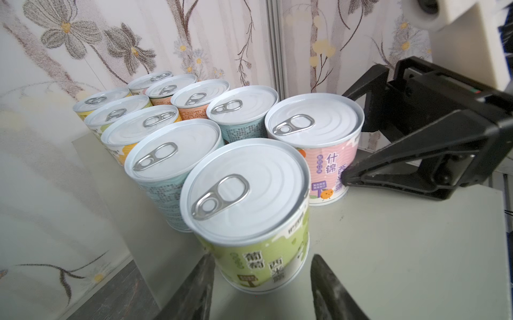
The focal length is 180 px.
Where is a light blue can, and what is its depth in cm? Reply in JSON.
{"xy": [237, 110], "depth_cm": 17.5}
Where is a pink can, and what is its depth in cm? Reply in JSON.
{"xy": [316, 121], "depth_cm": 14.3}
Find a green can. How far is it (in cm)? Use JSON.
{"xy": [244, 196], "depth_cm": 9.8}
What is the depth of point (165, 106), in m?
0.208
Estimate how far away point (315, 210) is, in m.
0.152
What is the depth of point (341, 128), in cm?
13.2
